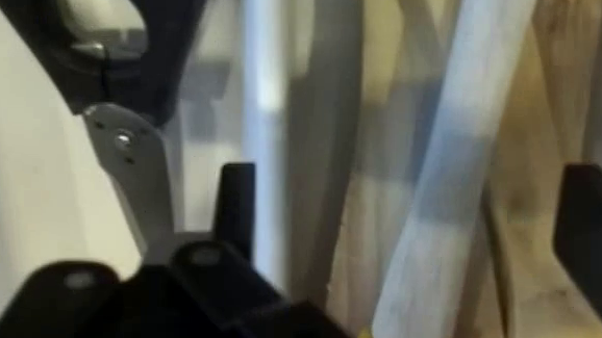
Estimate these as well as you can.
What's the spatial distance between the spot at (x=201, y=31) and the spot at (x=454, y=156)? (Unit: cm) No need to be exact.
approx 8 centimetres

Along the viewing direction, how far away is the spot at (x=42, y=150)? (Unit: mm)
239 millimetres, roughly.

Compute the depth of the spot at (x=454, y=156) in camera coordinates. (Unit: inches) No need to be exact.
Estimated at 8 inches.

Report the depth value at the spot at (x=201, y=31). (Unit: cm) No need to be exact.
Approximately 21 centimetres.

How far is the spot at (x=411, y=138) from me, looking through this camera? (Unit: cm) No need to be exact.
22 centimetres from the camera.

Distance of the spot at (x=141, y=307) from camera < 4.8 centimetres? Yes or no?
No

